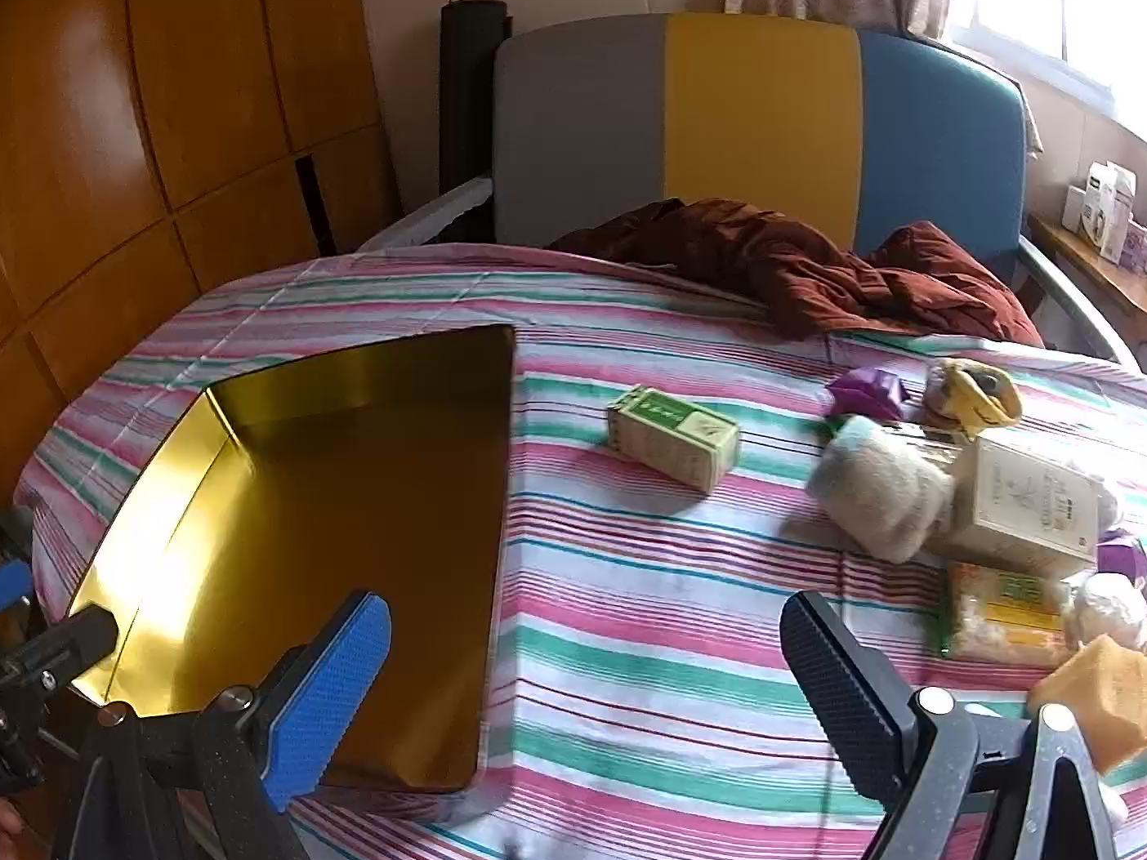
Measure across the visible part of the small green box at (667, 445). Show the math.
Real size ≈ 4.3 cm
Edge pixels: (656, 470), (688, 402)
Size in pixels = √((688 − 656)² + (470 − 402)²) = 75 px
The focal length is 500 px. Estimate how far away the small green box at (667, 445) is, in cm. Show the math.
Depth = focal length × real size / size in pixels = 500 × 4.3 / 75 = 28.7 cm
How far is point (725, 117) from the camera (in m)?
0.763
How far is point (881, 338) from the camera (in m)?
0.374
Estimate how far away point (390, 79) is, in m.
1.108
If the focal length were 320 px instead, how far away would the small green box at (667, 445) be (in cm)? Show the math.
Depth = focal length × real size / size in pixels = 320 × 4.3 / 75 = 18.3 cm
